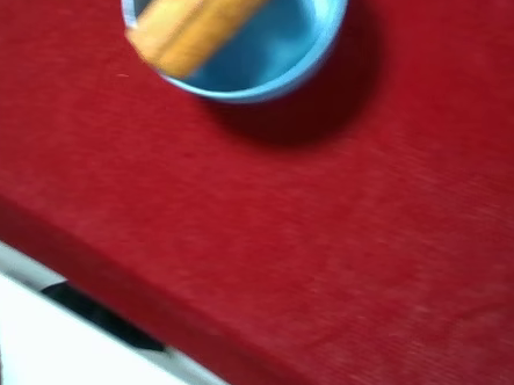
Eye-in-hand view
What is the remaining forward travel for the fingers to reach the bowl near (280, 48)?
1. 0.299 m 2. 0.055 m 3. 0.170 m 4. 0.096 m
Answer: 1. 0.299 m
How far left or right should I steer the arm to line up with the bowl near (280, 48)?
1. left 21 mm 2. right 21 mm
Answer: 2. right 21 mm
